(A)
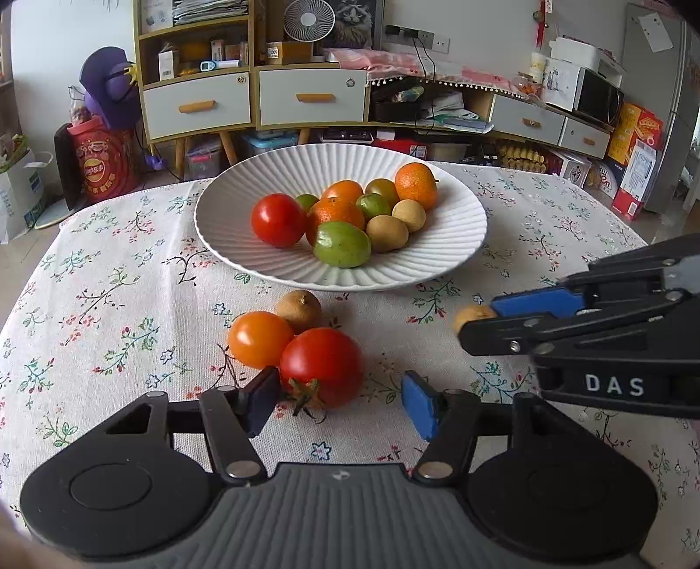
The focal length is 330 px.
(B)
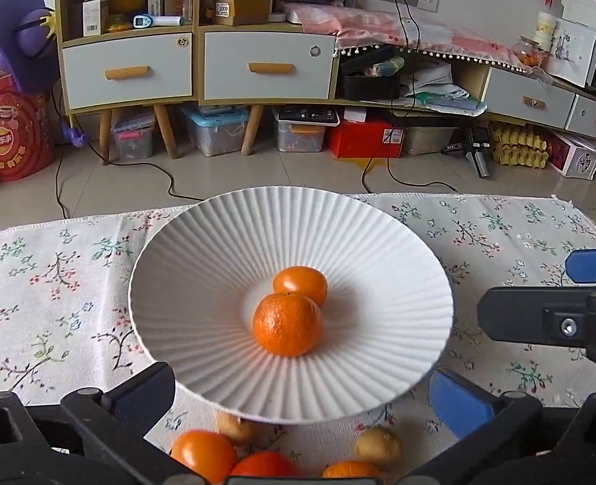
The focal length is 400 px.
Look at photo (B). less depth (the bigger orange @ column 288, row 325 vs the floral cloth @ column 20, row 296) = The bigger orange.
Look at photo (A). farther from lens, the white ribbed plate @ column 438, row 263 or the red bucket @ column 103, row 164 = The red bucket.
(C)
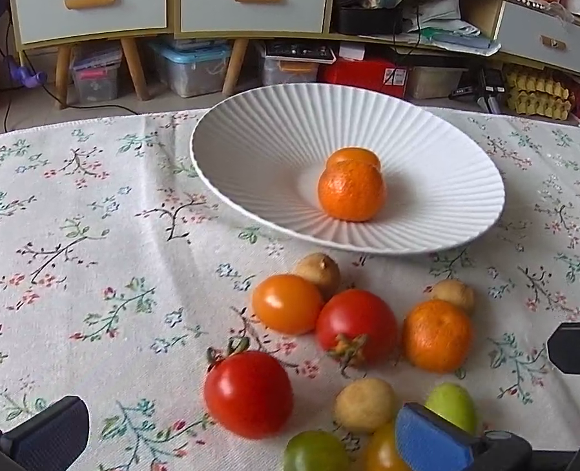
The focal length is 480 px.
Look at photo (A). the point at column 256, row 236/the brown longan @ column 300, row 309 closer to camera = The brown longan @ column 300, row 309.
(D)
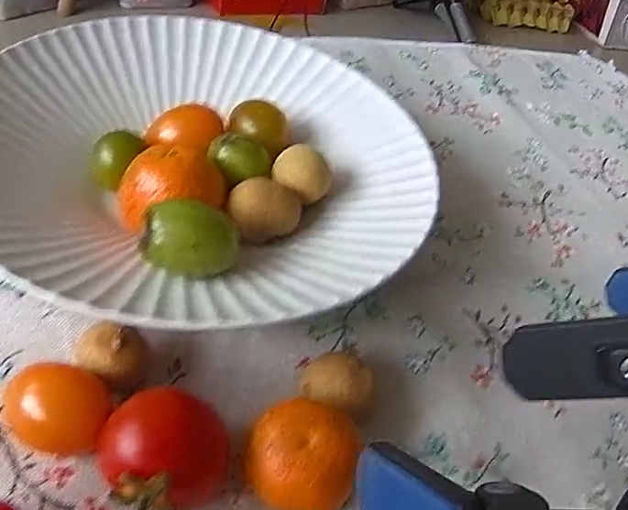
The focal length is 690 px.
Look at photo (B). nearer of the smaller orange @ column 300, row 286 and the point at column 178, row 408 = The point at column 178, row 408.
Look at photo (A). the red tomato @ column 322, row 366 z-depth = 135mm.
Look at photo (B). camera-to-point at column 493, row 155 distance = 1361mm.
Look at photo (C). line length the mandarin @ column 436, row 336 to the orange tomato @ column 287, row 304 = 73mm.
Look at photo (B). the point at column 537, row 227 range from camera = 414mm.
